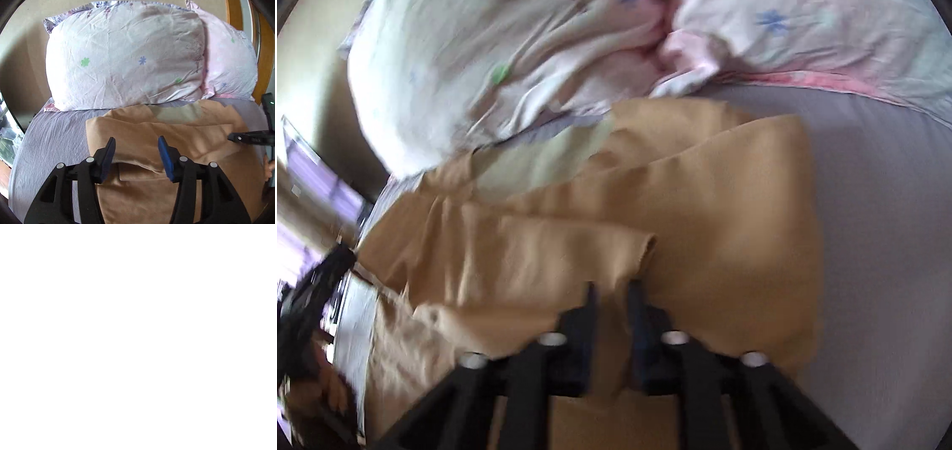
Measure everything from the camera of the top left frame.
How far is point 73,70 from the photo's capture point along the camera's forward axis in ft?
0.711

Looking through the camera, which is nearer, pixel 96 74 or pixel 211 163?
pixel 211 163

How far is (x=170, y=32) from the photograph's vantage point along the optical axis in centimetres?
20.3

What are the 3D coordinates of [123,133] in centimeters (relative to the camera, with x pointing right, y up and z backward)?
(-2.5, -3.8, -19.2)

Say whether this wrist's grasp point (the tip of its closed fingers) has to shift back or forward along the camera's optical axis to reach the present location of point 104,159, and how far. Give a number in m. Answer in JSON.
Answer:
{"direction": "back", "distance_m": 0.051}

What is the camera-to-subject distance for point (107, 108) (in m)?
0.292

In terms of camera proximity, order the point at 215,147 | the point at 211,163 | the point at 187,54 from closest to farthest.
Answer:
the point at 211,163 → the point at 215,147 → the point at 187,54

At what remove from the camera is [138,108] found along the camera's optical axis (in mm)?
278

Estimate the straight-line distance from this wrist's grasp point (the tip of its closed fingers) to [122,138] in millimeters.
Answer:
56

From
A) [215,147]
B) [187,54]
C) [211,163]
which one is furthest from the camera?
[187,54]

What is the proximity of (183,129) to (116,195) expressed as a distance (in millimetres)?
192

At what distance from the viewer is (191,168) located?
65 mm

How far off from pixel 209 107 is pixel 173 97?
13.2 centimetres

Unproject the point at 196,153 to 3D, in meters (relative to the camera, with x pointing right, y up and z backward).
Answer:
(0.125, -0.085, -0.184)

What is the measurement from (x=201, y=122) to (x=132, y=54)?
0.814 ft

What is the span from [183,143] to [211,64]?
320mm

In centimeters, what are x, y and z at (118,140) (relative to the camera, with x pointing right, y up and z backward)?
(-3.1, -4.7, -17.2)

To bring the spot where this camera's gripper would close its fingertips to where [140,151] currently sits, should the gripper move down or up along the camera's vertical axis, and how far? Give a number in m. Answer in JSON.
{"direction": "down", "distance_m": 0.028}

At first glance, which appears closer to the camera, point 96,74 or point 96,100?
point 96,74

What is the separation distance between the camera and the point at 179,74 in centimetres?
26.4

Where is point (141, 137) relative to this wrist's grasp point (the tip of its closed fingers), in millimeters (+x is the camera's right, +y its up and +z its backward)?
(10, -11, -64)

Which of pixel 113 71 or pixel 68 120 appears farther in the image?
pixel 68 120

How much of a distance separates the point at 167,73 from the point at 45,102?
0.623 m

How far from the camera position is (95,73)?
224mm

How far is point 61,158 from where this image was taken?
175mm

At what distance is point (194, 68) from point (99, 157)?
335 millimetres

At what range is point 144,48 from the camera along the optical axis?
0.699 ft
